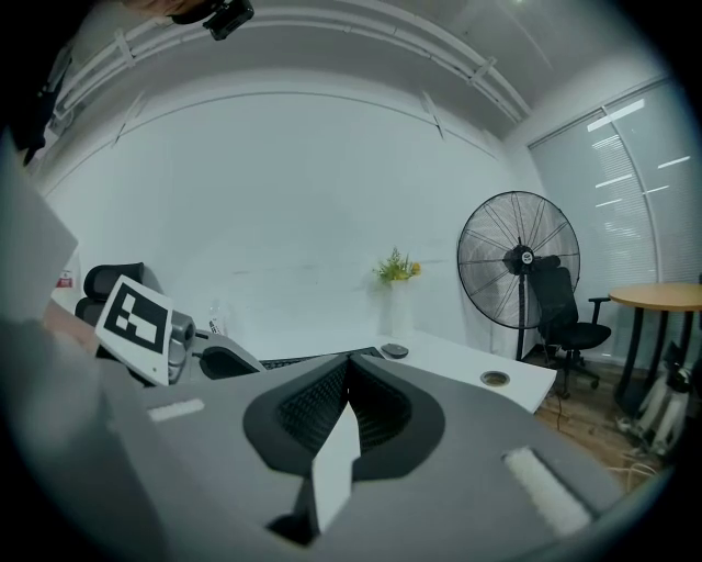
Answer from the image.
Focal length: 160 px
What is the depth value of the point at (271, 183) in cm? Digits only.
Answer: 62
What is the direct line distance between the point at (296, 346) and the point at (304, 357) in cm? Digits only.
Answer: 5
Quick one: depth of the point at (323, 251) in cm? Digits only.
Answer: 67
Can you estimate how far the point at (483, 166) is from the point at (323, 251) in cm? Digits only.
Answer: 159
